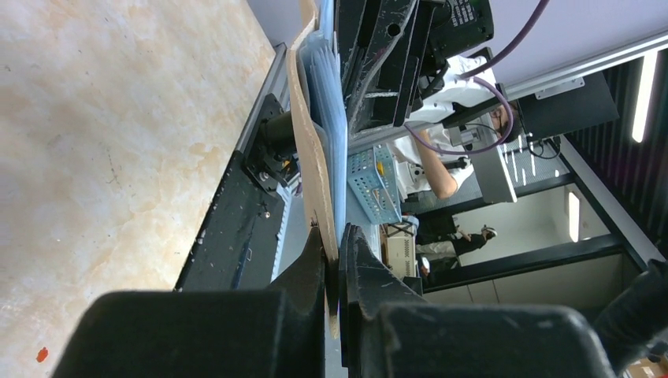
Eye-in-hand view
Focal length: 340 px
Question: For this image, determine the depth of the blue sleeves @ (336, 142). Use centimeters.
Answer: 11.4 centimeters

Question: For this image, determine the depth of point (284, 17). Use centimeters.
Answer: 68.0 centimeters

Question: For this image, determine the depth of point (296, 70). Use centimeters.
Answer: 11.5 centimeters

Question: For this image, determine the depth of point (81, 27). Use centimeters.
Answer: 27.4 centimeters

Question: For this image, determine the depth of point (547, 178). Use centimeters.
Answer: 473.5 centimeters

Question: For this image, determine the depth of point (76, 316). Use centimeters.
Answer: 21.1 centimeters

